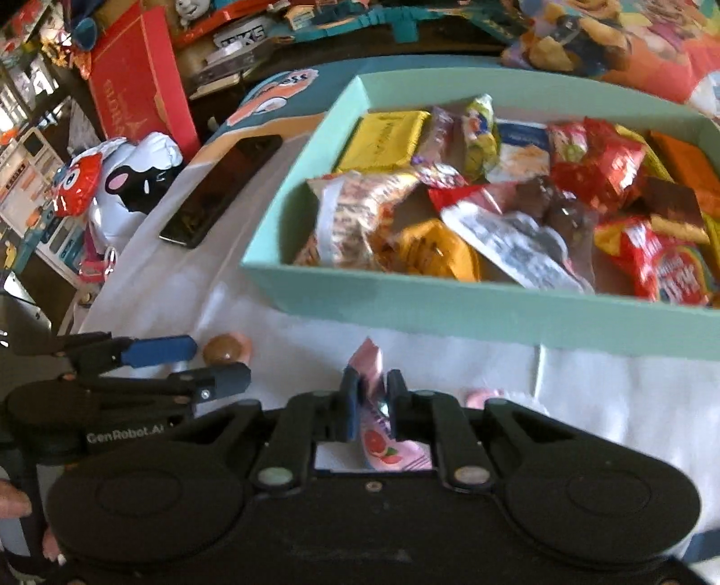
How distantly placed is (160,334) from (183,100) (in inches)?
22.84

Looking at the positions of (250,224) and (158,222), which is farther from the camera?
(158,222)

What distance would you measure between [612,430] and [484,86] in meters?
0.297

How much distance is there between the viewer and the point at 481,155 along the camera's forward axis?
22.2 cm

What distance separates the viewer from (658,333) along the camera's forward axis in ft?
0.410

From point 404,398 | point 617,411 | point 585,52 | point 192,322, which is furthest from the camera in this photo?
point 585,52

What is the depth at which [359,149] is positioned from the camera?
0.865 ft

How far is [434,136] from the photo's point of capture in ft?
0.834

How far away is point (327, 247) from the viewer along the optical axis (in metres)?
0.183

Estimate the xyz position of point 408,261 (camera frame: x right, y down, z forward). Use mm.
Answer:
(18, -19, 172)

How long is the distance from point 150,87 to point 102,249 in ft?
1.202

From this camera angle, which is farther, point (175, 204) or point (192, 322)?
point (175, 204)

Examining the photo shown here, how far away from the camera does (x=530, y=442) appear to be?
0.206 feet

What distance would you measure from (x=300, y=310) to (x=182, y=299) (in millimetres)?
127

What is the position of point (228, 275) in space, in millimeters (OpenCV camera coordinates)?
(-116, -18, 253)

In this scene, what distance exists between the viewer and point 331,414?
0.097m

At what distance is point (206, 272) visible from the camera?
26.4 cm
